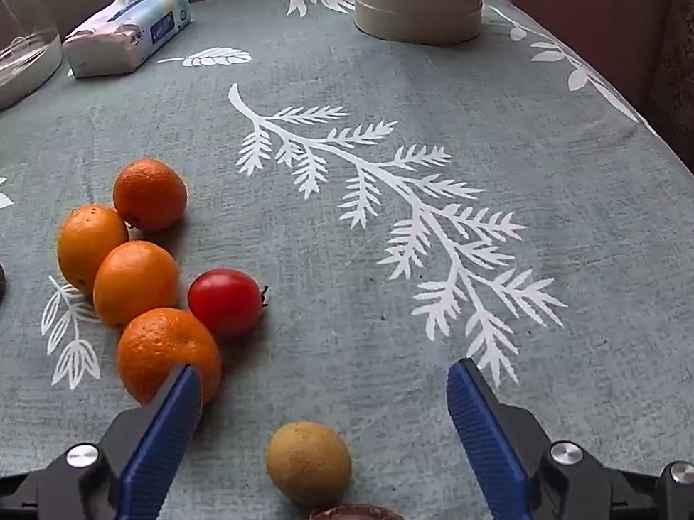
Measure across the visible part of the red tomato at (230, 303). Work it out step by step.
Actual size: about 3.0 cm
Opposite edges: (202, 273), (254, 329)
Size in the image = sqrt((254 - 202)^2 + (329 - 273)^2) = 76 px
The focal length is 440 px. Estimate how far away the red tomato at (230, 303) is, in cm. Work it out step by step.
Depth = focal length * actual size / size in the image = 440 * 3.0 / 76 = 17.4 cm
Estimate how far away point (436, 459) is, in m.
0.134
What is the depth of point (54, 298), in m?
0.197
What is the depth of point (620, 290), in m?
0.165
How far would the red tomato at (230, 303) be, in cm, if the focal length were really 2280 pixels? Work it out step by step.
Depth = focal length * actual size / size in the image = 2280 * 3.0 / 76 = 90.0 cm
